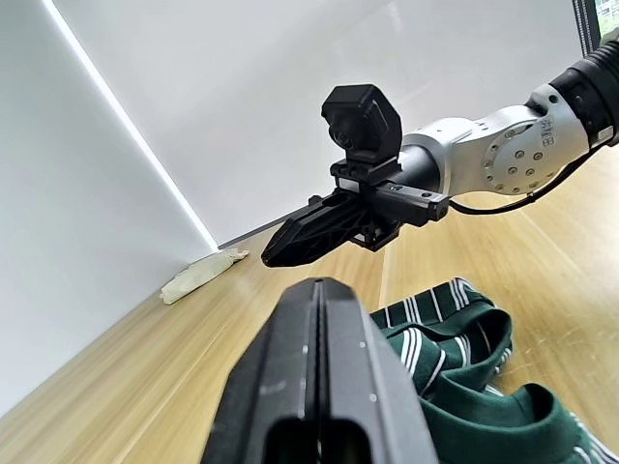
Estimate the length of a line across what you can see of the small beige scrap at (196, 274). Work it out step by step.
True size ≈ 21.3 cm
Edges: (160, 297), (237, 250)
Size in the image = √((237 − 160)² + (297 − 250)²) = 90 px
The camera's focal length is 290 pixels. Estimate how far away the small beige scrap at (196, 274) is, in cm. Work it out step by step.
Depth = focal length × true size / size in the image = 290 × 21.3 / 90 = 68.6 cm
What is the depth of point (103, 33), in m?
0.794
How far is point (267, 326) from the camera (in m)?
0.075
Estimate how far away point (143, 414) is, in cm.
34.0
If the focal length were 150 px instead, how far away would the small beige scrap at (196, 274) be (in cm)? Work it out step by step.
Depth = focal length × true size / size in the image = 150 × 21.3 / 90 = 35.5 cm
